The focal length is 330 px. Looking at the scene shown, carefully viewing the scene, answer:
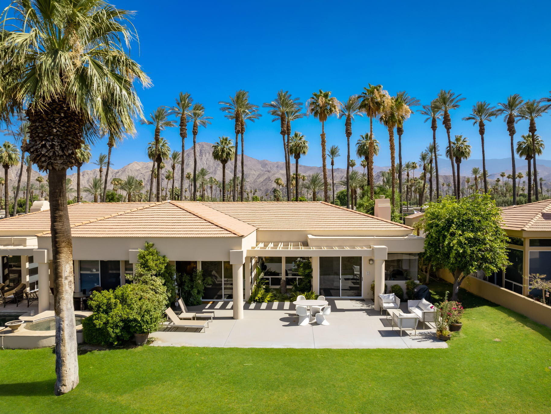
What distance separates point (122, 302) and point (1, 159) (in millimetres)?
54805

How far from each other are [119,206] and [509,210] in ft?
87.9

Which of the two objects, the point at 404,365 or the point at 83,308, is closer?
the point at 404,365

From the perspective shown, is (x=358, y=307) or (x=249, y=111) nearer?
(x=358, y=307)

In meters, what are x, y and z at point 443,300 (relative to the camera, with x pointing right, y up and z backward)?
(9.20, -5.10, -18.29)

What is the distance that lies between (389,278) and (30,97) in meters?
17.8

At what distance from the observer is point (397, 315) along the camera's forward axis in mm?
14083

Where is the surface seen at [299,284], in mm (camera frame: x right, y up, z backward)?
(1402, -4533, -19531)

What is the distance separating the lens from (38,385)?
10.00 metres

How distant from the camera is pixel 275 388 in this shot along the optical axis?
974 cm

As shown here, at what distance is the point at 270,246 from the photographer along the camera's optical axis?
760 inches

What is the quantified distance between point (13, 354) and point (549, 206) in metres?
26.8

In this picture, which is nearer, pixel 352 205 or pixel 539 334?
pixel 539 334

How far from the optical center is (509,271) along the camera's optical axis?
18.0 metres

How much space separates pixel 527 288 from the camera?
16482 mm

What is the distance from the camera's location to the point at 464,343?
42.4ft

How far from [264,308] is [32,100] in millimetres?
13052

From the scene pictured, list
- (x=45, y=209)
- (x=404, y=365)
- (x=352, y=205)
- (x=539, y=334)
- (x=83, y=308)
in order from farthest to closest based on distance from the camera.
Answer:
(x=352, y=205), (x=45, y=209), (x=83, y=308), (x=539, y=334), (x=404, y=365)

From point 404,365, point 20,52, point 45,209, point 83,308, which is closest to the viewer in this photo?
point 20,52

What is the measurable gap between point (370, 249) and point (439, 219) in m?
3.94

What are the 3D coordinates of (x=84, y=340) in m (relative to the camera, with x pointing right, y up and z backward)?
(-7.28, -5.07, -12.70)

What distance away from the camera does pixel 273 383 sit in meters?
9.97

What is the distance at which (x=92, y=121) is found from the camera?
10.4m
